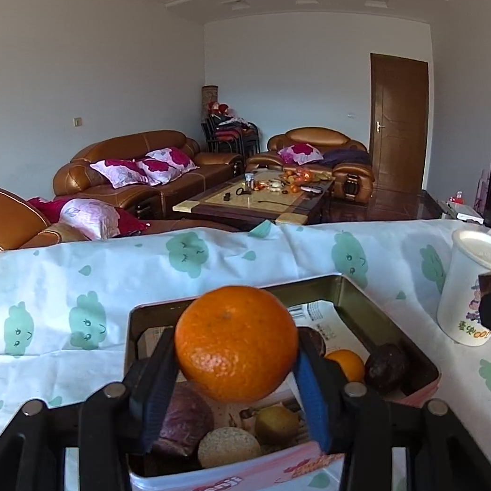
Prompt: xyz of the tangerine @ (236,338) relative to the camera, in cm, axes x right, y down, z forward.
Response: (0.1, 2.5, 9.3)

